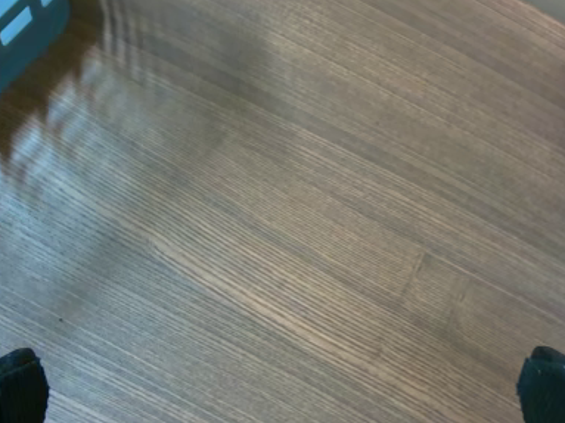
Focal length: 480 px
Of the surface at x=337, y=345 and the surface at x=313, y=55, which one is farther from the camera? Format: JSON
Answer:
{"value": "surface at x=313, y=55"}
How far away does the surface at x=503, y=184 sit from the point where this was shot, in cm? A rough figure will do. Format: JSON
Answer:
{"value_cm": 37}
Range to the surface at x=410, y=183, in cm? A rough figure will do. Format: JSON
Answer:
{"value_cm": 36}
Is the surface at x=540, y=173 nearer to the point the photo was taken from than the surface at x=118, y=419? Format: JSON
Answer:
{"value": false}
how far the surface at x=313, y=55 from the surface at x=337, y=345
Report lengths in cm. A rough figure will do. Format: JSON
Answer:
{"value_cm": 22}
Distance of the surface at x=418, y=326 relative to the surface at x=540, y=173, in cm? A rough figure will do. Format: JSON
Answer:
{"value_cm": 17}
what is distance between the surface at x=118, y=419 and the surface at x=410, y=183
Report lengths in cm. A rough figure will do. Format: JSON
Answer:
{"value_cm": 25}
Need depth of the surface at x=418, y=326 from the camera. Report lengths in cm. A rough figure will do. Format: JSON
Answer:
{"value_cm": 32}
